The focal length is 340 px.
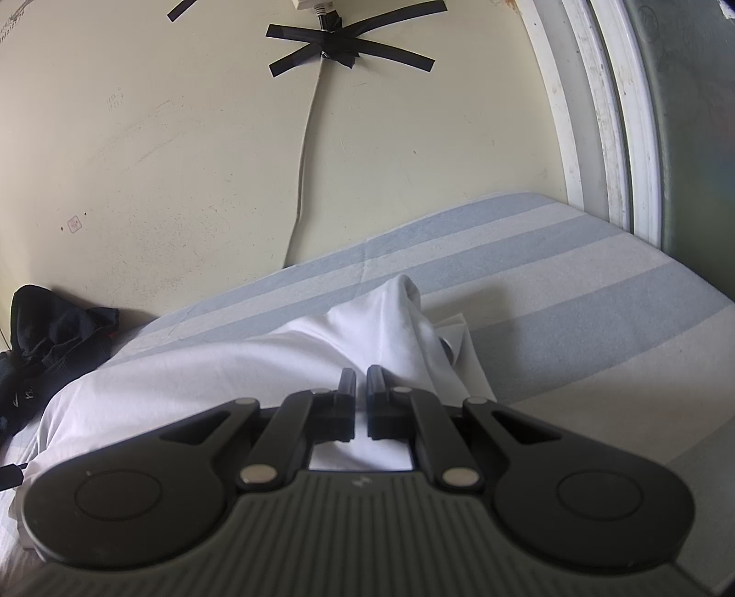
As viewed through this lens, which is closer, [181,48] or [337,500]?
[337,500]

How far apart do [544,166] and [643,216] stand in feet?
0.485

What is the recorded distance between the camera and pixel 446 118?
0.353m

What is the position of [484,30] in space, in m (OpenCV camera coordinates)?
(0.145, -0.342, 0.299)

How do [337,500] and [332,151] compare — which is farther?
[332,151]

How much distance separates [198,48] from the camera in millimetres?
313

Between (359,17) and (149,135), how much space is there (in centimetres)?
32.7

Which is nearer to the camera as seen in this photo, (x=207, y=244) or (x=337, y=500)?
(x=337, y=500)

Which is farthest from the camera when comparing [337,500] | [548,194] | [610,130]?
[548,194]

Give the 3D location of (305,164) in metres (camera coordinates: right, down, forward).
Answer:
(-0.076, -0.171, 0.383)

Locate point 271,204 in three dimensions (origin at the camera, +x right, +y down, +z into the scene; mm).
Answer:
(-123, -128, 404)

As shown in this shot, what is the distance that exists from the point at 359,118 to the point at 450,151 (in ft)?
0.379

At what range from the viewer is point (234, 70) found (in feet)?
1.087

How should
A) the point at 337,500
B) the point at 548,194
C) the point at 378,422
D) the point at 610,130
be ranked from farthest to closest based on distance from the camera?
the point at 548,194 → the point at 610,130 → the point at 378,422 → the point at 337,500

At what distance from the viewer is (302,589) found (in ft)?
0.105

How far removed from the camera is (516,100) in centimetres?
33.6

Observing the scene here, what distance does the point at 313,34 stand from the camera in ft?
1.017

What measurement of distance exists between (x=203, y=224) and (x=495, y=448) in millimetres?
458

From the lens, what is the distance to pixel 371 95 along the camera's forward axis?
0.347 meters

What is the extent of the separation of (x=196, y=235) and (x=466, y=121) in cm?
38.6

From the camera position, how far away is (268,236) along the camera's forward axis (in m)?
0.422

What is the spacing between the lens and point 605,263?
0.216m

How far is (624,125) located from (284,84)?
0.403 meters
